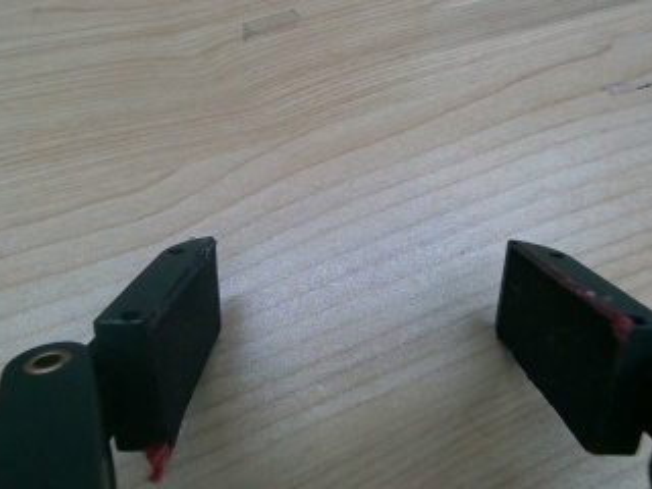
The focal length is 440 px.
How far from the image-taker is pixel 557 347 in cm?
7.5

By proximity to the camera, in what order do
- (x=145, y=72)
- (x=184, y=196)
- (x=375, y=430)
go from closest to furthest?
1. (x=375, y=430)
2. (x=184, y=196)
3. (x=145, y=72)

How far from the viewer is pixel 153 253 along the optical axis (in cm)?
11.5

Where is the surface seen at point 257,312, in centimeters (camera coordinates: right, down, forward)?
(-1.7, 1.7, 10.8)

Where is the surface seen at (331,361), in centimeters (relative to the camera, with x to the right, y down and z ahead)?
(0.1, 2.7, 10.3)

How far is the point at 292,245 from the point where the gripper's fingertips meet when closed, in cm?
1.8

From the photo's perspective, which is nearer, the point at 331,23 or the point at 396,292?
the point at 396,292

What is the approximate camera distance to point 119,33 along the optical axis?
15.8 cm

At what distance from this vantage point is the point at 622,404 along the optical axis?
64mm

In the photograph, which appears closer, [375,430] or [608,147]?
[375,430]

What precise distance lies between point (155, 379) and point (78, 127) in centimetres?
10.7

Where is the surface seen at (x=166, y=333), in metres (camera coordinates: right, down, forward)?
(-0.024, 0.013, 0.066)

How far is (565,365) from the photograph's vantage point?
0.073m

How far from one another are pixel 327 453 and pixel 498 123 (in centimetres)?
11.0

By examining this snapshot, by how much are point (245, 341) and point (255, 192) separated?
0.043 meters

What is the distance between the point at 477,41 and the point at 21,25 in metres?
0.168

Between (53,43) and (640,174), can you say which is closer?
(640,174)

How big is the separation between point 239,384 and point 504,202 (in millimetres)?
87

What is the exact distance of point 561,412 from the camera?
0.244 ft

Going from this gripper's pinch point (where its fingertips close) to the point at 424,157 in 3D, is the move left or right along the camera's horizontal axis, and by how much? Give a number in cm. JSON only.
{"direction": "right", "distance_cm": 2.2}

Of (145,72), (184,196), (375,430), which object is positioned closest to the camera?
(375,430)

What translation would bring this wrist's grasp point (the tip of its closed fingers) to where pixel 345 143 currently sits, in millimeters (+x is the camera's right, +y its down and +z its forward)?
(-2, -37, 23)

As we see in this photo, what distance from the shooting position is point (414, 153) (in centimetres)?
13.4

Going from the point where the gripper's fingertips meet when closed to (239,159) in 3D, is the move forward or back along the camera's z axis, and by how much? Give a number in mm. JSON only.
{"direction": "forward", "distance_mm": 19}

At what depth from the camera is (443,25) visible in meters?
0.164

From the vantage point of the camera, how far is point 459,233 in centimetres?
12.0

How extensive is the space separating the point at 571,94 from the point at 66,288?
0.164m
